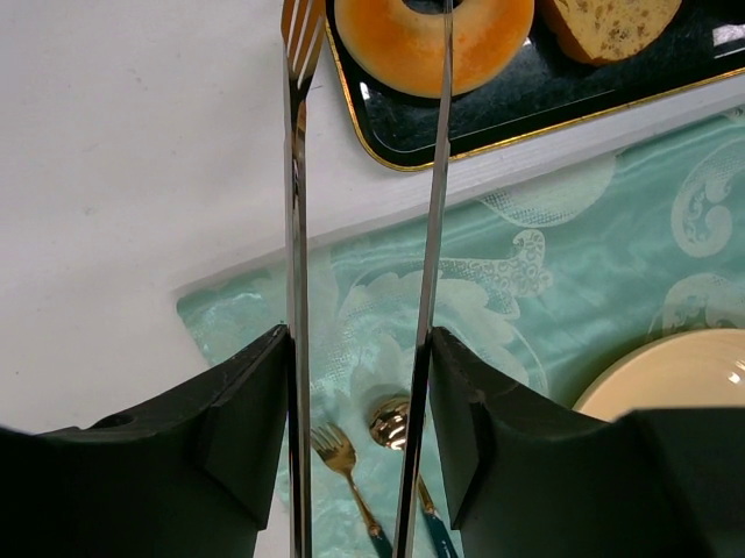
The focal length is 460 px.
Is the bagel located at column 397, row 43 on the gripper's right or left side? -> Right.
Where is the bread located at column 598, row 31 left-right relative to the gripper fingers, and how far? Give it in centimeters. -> That's 12.1 cm to the right.
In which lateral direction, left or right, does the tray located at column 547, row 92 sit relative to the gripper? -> Hmm, right.
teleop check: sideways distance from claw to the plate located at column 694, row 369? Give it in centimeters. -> It comes to 22.5 cm to the right.
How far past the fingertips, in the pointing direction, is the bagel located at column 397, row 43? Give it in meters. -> The bagel located at column 397, row 43 is 0.145 m ahead.
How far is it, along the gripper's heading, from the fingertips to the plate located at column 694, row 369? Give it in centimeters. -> Approx. 6.8 cm.
